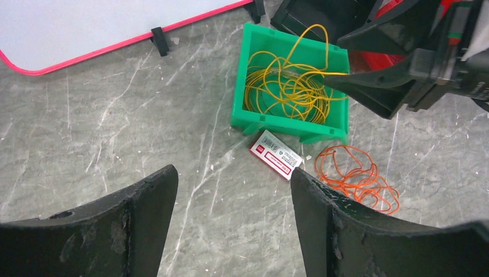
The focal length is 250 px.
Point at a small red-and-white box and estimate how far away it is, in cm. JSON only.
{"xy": [269, 148], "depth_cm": 34.5}
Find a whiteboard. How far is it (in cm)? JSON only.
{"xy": [56, 32], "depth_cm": 28.5}
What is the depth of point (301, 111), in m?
0.378
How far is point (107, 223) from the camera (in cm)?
7.3
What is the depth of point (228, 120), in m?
0.356
